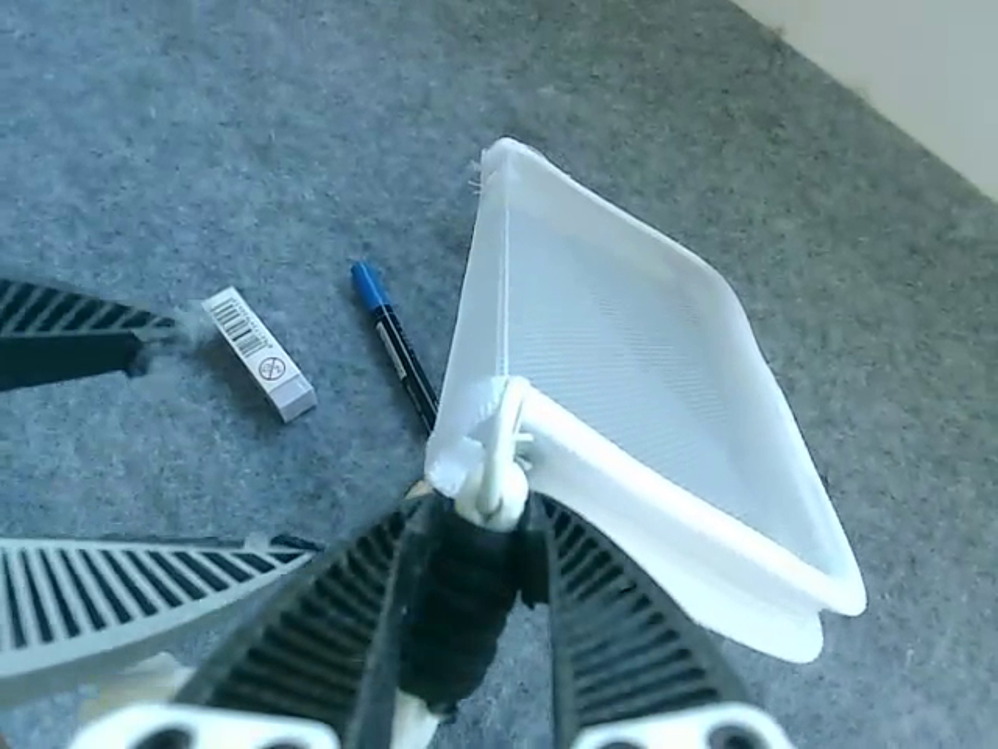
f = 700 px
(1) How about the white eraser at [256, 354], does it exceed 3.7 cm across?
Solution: nope
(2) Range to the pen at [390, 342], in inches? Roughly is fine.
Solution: 12
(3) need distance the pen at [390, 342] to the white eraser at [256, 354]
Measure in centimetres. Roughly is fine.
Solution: 5
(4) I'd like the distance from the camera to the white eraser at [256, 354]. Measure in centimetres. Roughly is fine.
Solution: 29
